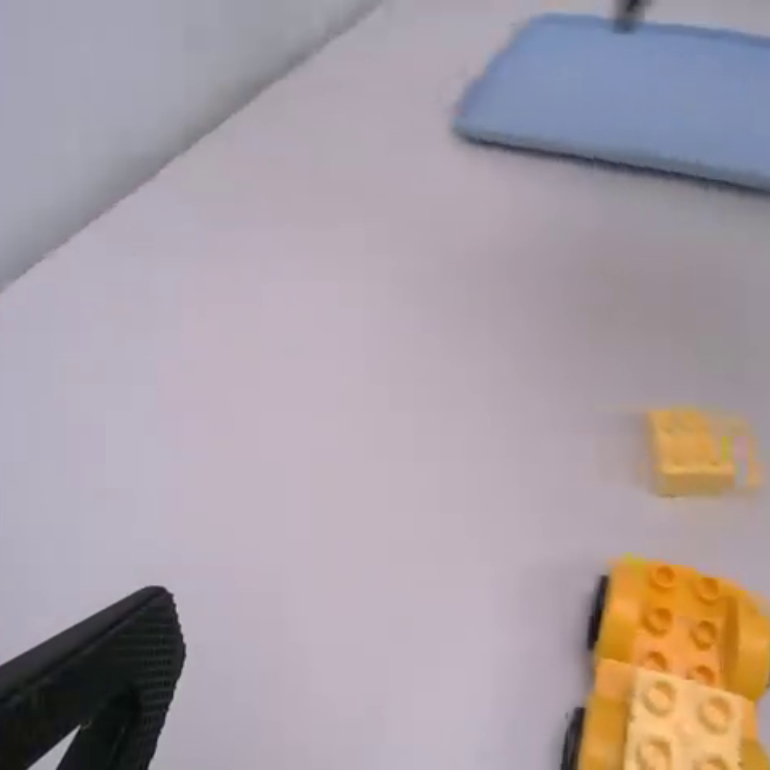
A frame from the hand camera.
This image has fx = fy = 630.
Question: If the camera pans steadily, which direction, right or left, keeps the car in view the longest?
Answer: right

Question: If the frame stays fixed, which way must the picture move to put the small block at pixel (x=693, y=454) in the centre, left or right?
Answer: left

Question: A scan reads the image's pixels row by row starting from the bottom. Which does it reach first, the car or the small block at pixel (x=693, y=454)?
Answer: the car

